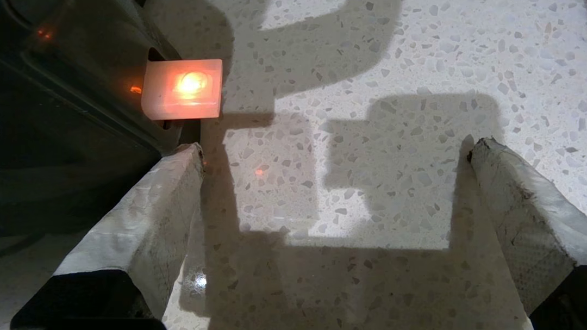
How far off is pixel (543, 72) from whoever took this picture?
about 134 mm
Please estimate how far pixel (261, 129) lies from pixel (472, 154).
about 81 mm
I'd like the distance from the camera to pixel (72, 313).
about 67 mm
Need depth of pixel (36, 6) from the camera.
about 73 mm
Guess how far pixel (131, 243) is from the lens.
about 83 mm
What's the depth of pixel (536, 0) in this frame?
about 143 mm
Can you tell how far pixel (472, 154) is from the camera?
about 127 mm
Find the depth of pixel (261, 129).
about 144 mm
